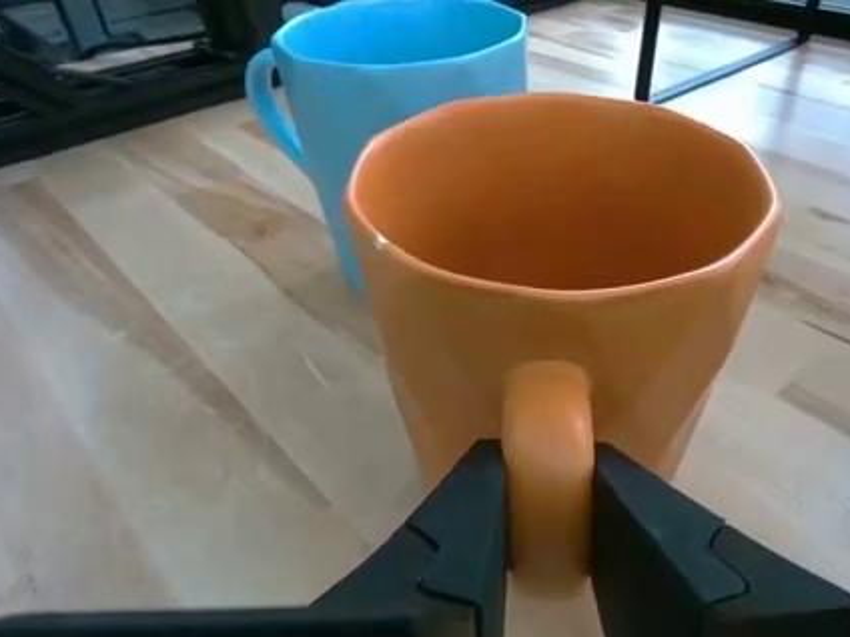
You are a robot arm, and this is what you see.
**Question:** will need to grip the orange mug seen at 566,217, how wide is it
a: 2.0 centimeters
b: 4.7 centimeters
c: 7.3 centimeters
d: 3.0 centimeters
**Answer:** c

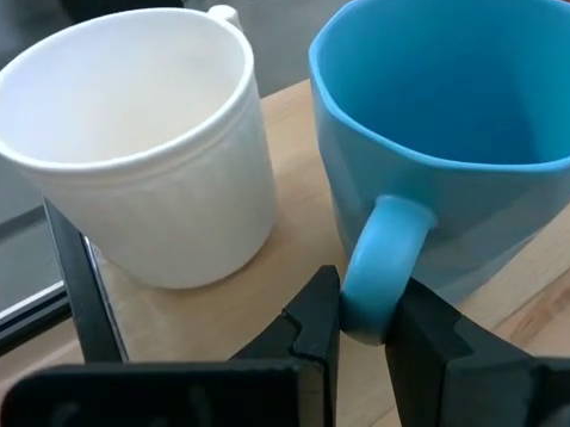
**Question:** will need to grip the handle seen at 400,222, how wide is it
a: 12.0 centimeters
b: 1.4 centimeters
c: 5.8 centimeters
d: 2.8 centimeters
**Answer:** b

